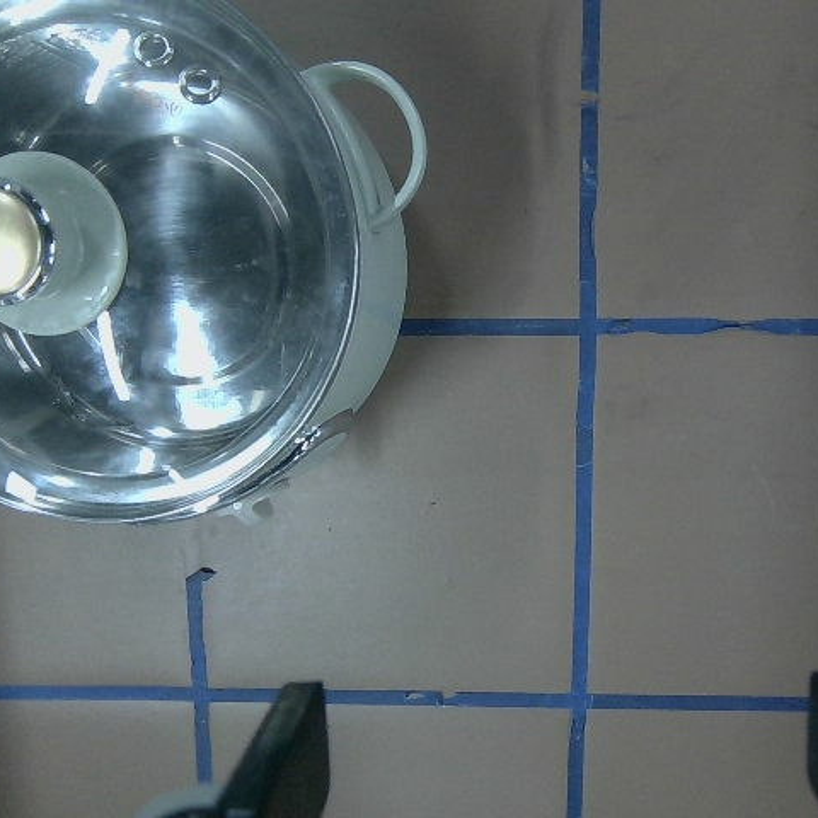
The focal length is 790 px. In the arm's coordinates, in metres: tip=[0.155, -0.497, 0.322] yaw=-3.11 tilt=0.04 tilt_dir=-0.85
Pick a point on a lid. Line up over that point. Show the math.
Lid: at (212, 326)
Spot straight below the gripper: (539, 462)
Gap right in the picture ≈ -0.158 m
Gap up in the picture ≈ 0.084 m
Picture right, in the arm's axes = (cos(yaw), sin(yaw)) = (cos(-3.11), sin(-3.11)) = (-1.000, -0.032)
Picture up, in the arm's axes = (-sin(yaw), cos(yaw)) = (0.032, -1.000)
Move = gap right · picture right + gap up · picture up = -0.158 · (-1.000, -0.032) + 0.084 · (0.032, -1.000) = (0.161, -0.079) m
New position = tip + move = (0.155, -0.497) + (0.161, -0.079) = (0.316, -0.576) m
Length of the move = √(0.161² + (-0.079)²) = 0.179 m
Lined up before the move (within 0.02 m)? 0.179 ≥ 0.02, so no
